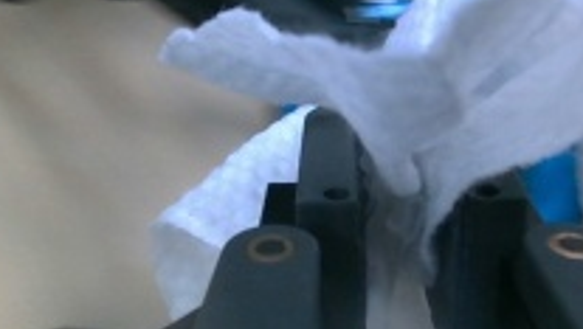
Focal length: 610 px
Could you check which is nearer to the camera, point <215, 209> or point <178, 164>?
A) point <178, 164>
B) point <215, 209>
B
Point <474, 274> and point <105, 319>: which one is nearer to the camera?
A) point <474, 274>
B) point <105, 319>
A
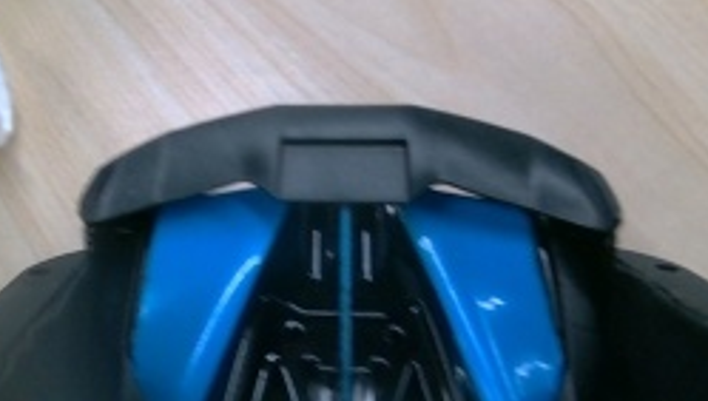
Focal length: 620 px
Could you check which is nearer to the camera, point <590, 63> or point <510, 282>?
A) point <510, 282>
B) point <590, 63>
A
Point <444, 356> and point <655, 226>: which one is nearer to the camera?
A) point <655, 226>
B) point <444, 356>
B
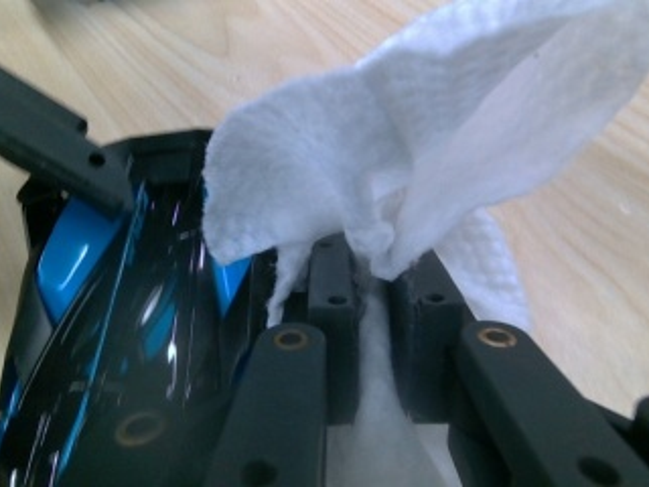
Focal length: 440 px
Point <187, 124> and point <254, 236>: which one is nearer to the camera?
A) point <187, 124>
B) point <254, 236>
B
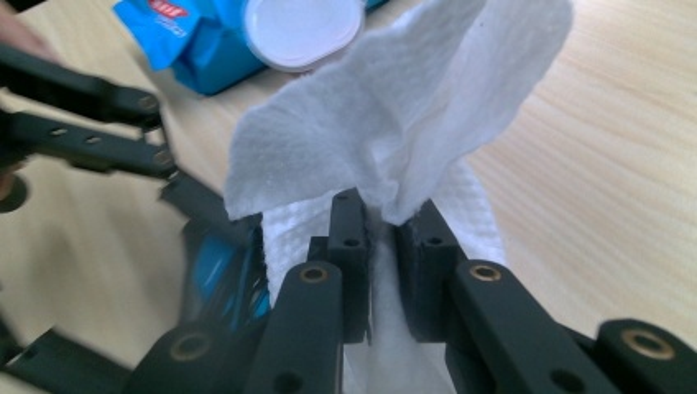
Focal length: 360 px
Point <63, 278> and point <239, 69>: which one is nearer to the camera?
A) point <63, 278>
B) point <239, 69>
A
